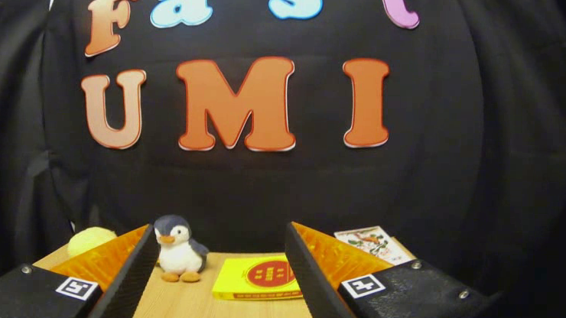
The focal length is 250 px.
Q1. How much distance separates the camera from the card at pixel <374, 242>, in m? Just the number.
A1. 0.564

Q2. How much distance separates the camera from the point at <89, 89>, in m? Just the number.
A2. 0.740

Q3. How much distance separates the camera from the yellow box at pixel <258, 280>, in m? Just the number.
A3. 0.501

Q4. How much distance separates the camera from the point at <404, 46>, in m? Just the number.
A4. 0.688

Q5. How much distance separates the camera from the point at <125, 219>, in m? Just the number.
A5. 0.866

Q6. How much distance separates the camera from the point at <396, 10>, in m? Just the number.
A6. 0.660

